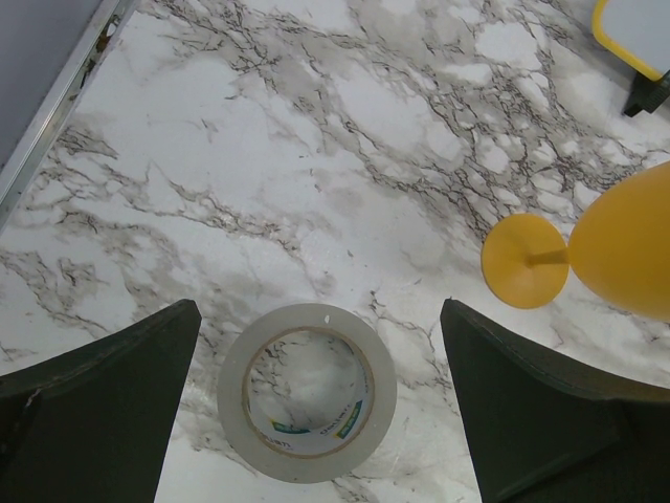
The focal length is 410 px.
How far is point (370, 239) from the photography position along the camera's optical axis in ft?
1.009

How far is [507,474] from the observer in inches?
3.71

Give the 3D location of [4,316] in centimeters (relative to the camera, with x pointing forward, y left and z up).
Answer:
(27.0, 22.2, -4.0)

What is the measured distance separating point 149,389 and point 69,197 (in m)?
0.231

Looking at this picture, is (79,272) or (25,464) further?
(79,272)

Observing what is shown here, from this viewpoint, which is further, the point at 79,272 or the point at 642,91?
the point at 642,91

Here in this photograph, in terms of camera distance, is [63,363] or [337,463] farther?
[337,463]

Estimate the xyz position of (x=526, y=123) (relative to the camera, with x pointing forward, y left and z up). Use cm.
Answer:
(33.3, -15.3, 10.9)

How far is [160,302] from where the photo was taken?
284 millimetres

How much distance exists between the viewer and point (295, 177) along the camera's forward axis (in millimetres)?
303

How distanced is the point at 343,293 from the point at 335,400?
0.252ft

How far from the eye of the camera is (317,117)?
309mm

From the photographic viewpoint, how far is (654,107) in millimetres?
322

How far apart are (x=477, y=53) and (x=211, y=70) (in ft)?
0.693

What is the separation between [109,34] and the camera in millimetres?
307

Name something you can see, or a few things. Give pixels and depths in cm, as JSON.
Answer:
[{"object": "table", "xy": [315, 157], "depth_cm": 30.7}, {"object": "tape roll", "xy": [309, 391], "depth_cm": 29.3}]

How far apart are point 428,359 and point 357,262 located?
0.090 m

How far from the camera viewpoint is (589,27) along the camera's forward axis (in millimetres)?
348
